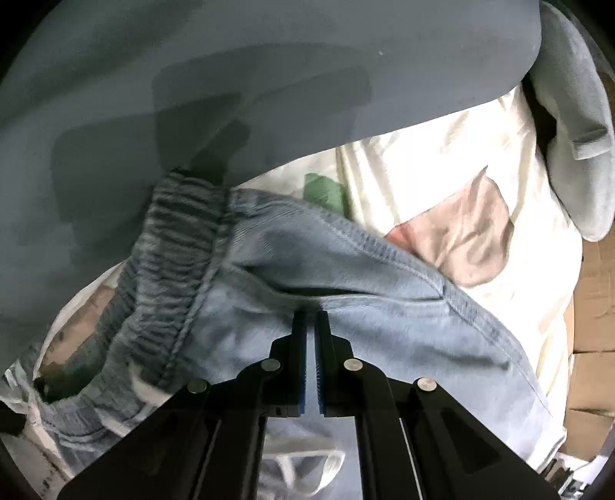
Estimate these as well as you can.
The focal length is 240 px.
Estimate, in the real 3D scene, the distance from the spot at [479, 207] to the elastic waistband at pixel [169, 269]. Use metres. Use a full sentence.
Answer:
The elastic waistband at pixel [169, 269] lies at a distance from the spot at [479, 207] of about 0.251 m.
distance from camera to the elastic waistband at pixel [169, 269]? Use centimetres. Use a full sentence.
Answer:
The elastic waistband at pixel [169, 269] is at a depth of 11.9 cm.
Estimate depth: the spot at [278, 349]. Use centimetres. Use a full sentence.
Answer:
The distance from the camera to the spot at [278, 349] is 9.5 cm.
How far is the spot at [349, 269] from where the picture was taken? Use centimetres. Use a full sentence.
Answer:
The spot at [349, 269] sits 13.3 cm from the camera.
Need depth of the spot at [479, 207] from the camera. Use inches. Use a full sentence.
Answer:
The camera is separated from the spot at [479, 207] by 6.9 in.
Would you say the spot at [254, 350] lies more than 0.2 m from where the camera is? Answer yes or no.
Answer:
no
